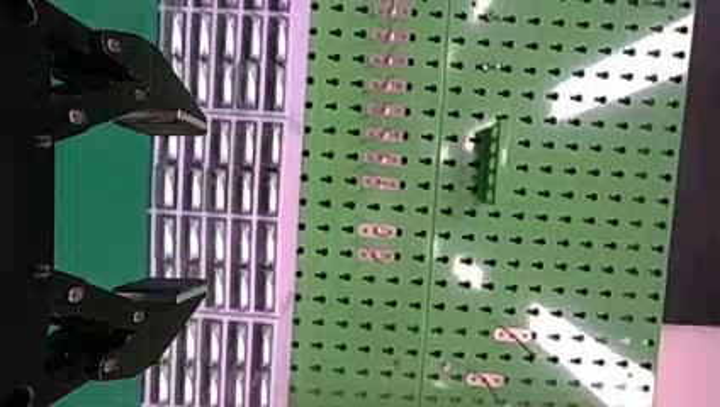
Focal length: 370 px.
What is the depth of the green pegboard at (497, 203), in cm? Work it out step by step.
Physical size: about 75.6 cm
Endpoints: (302, 194), (672, 212)
Size in the image = sqrt((672 - 302)^2 + (212 - 194)^2) = 370 px
Distance from the camera = focal length * physical size / size in the image = 370 * 75.6 / 370 = 75.6 cm
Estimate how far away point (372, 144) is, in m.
0.743
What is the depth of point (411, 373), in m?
0.762
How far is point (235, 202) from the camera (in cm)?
59.5
